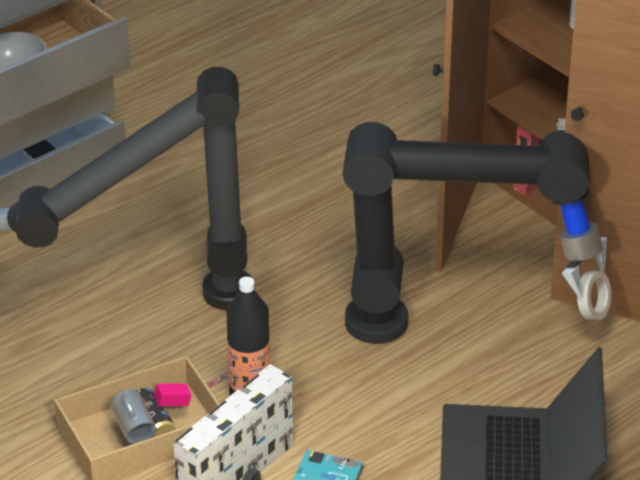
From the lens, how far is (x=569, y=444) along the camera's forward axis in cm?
433.8

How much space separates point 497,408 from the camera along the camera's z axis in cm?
452.5

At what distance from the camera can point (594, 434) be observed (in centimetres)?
424.6

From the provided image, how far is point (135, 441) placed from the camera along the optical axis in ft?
14.423

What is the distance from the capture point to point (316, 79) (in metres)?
5.486

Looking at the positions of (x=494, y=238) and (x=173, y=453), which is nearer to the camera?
(x=173, y=453)

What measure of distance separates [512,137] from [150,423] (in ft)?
4.260

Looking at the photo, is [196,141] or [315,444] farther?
[196,141]

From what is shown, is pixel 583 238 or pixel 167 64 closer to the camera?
pixel 583 238

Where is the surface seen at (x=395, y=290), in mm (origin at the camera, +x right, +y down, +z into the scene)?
(161, 108, 4610)

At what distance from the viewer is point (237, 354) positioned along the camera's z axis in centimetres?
445.7

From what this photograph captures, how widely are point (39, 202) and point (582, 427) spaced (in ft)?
3.934

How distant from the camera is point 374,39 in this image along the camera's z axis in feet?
18.463

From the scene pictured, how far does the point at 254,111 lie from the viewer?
537.8cm

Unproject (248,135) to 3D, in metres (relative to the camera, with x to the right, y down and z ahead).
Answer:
(-0.176, -0.257, 5.299)

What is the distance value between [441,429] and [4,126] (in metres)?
1.234

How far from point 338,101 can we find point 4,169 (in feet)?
2.817
